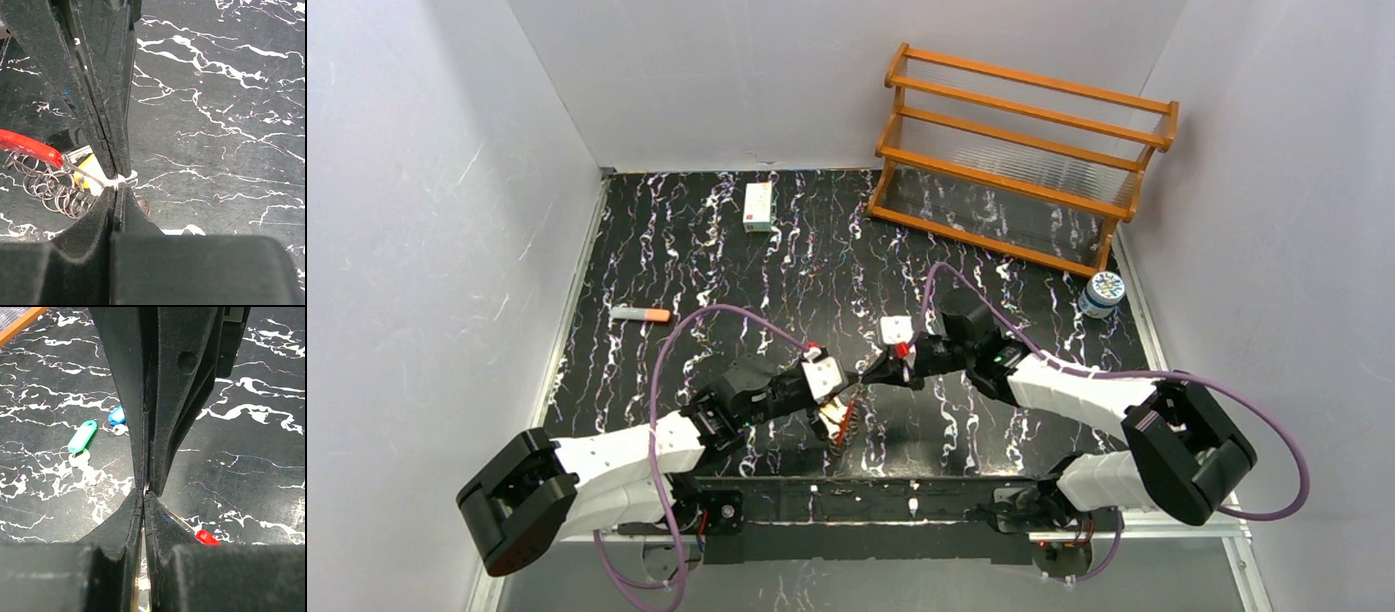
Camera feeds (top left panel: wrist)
Where along the depth axis is the surface at (126, 158), counting from the camera (cm)? A rough figure will do.
Roughly 13 centimetres from the viewpoint.

How far into the scene is the surface at (252, 85), counting from the camera (cm)? A rough figure will do.
Somewhere near 33 centimetres.

which is nearer, the surface at (243, 47) or the surface at (80, 46)
The surface at (80, 46) is in front.

In this photo, does the surface at (71, 296) lie less than 9 centimetres from the point the shot was taken from? True or false?
true

what is distance of the surface at (227, 37) to the camera
Answer in cm. A rough figure will do.
It's roughly 36 centimetres from the lens.

